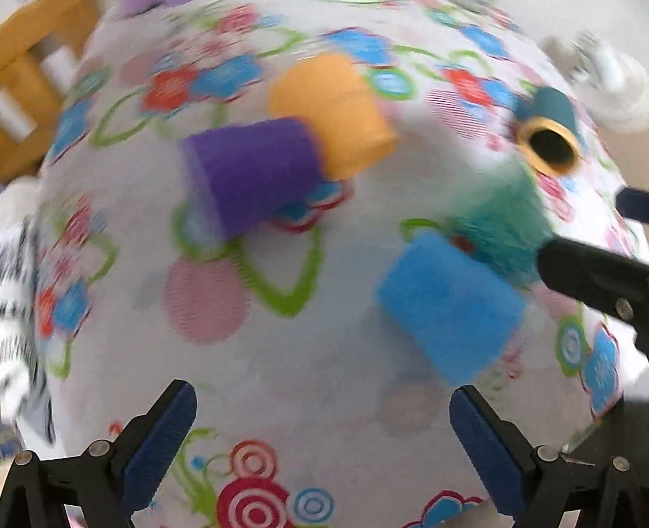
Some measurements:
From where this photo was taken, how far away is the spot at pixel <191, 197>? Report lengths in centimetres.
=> 20.2
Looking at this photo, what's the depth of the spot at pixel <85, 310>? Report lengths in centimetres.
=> 17.0
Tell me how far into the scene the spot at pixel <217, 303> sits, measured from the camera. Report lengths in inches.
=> 7.3
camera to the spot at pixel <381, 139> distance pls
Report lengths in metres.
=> 0.176
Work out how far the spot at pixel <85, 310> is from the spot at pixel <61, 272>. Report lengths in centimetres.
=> 4.1
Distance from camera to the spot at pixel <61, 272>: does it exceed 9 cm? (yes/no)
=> Yes.
